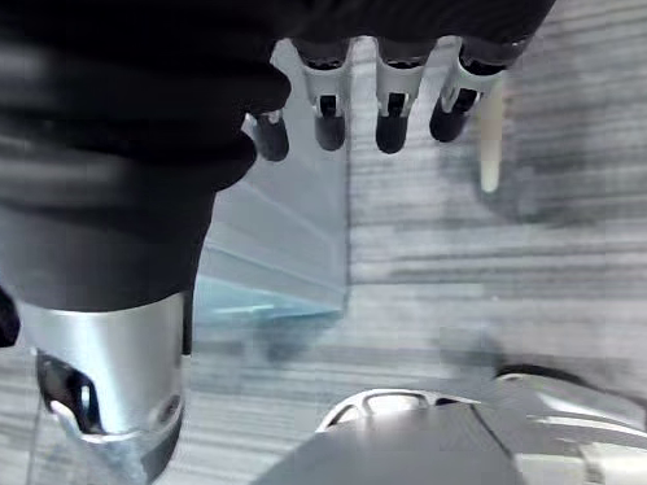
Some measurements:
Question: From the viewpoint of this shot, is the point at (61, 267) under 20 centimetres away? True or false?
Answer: true

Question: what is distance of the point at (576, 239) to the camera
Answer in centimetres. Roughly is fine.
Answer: 49 centimetres

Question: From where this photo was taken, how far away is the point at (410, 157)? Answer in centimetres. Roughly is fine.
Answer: 61 centimetres

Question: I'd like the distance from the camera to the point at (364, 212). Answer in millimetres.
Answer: 626 millimetres

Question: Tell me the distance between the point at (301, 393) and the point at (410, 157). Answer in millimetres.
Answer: 409 millimetres

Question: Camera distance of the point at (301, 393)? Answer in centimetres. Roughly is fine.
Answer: 62 centimetres

